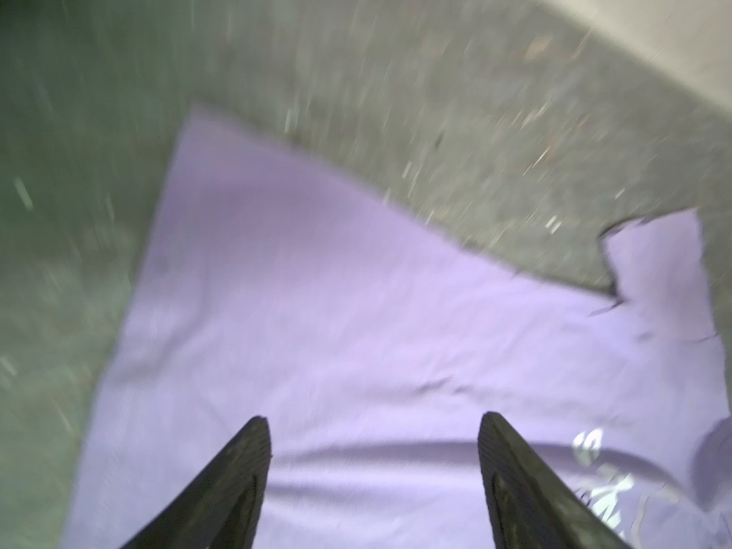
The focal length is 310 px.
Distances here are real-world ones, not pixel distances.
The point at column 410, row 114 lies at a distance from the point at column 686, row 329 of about 38.4 centimeters.
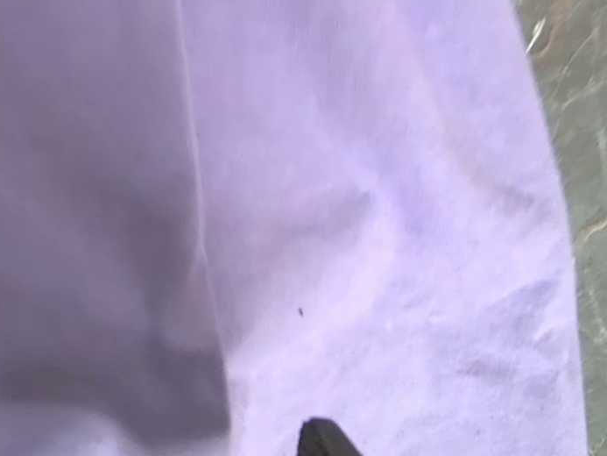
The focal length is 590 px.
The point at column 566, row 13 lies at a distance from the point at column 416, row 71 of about 6.1 centimeters.
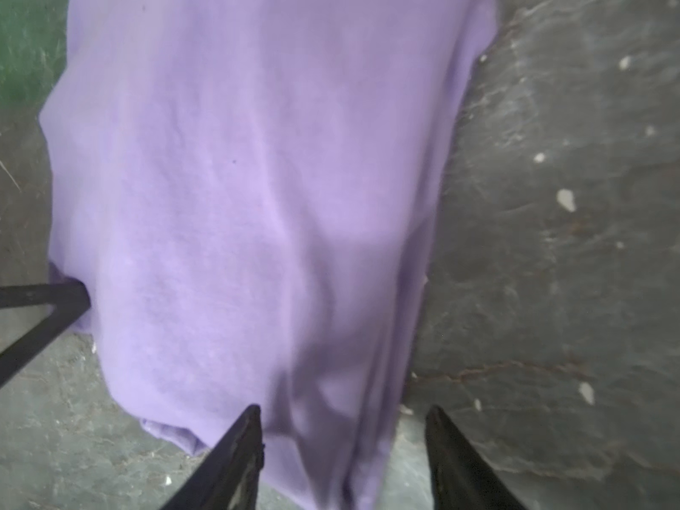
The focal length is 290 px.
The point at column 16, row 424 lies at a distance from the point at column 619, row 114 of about 41.1 centimeters.
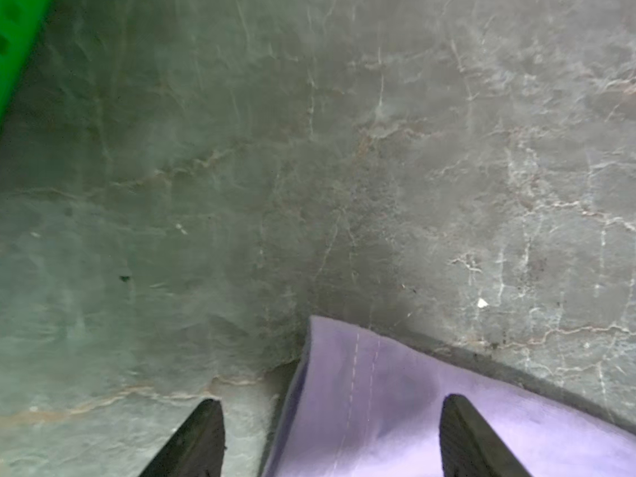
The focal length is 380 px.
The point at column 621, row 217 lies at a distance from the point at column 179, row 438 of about 13.6 centimeters.
